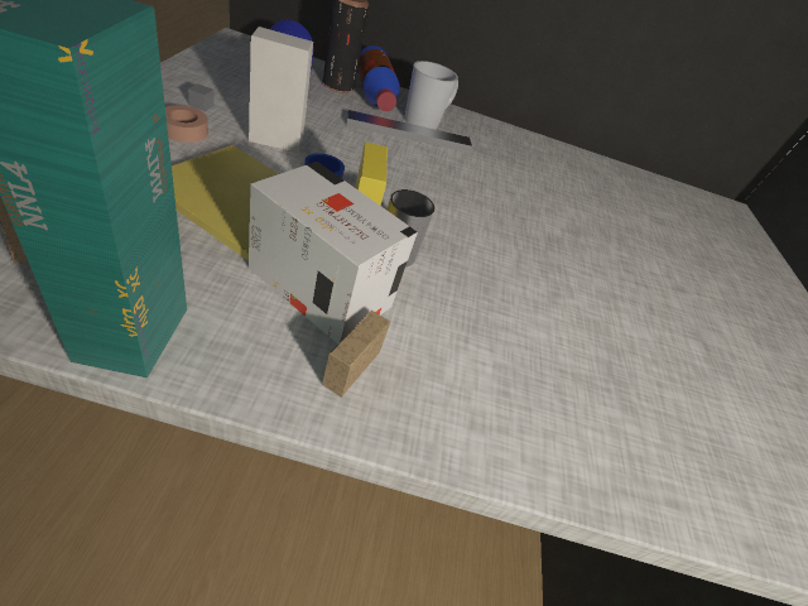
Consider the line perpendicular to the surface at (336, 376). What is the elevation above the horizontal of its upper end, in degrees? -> 0
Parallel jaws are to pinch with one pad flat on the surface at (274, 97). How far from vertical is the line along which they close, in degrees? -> 90
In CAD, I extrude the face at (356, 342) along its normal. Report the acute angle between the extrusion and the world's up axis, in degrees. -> 0
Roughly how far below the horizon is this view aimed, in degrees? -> 44
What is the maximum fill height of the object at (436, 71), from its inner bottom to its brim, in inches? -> 3.1
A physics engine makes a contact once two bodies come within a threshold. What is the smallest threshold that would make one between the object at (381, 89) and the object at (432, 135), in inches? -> 0.7
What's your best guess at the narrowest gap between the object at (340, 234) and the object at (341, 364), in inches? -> 0.4
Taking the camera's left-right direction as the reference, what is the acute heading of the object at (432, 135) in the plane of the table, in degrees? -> 3
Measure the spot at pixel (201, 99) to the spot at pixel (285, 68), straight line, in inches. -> 5.9
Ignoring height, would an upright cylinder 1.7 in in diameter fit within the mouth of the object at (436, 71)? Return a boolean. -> True
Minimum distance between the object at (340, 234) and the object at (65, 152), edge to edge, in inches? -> 2.8
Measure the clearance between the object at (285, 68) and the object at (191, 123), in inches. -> 1.9
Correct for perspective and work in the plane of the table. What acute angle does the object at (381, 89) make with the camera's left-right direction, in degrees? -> 79
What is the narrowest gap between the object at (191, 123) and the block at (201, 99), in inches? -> 1.3
